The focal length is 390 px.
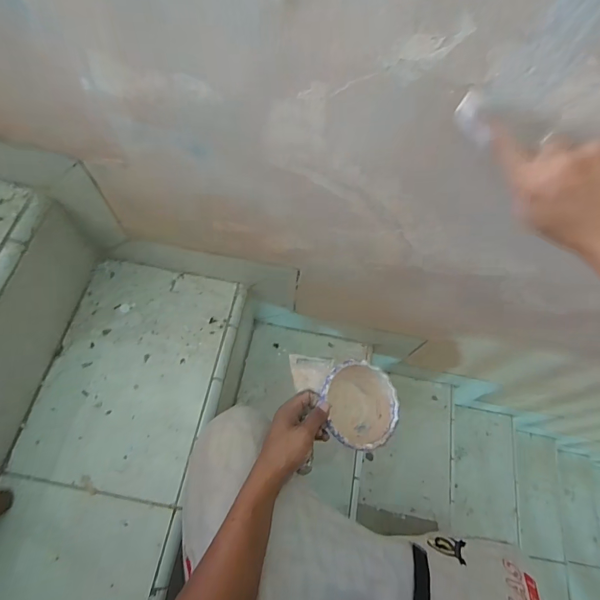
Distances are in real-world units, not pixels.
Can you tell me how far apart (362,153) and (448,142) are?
0.288ft

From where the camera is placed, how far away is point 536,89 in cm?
32.9

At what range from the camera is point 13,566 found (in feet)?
1.792

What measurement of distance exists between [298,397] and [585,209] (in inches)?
15.65

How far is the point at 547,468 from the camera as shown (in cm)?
139.4

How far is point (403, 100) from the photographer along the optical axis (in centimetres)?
35.9

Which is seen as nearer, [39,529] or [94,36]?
[94,36]

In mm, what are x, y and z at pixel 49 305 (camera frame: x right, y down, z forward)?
(-419, 9, 652)

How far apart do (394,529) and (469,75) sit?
3.137 ft

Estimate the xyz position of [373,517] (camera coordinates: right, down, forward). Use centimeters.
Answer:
(17.7, 52.2, 93.4)

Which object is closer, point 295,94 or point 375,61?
point 375,61

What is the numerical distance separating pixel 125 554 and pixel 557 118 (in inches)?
29.48

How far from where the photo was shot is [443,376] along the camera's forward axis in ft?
3.594

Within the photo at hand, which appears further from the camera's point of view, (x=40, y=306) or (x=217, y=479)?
(x=40, y=306)

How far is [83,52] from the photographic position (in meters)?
0.374

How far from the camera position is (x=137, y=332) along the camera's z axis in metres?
0.709

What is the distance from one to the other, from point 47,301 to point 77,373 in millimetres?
131

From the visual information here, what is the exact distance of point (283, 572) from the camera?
1.548 feet

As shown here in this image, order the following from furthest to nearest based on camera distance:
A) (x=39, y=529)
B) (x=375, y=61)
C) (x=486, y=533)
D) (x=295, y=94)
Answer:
1. (x=486, y=533)
2. (x=39, y=529)
3. (x=295, y=94)
4. (x=375, y=61)

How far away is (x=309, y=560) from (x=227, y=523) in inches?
5.23

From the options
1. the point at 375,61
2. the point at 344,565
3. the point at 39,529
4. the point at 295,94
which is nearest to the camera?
the point at 375,61

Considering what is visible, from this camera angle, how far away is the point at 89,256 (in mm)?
726

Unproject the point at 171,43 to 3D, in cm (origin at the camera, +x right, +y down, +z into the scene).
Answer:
(-11.3, -22.7, 34.5)
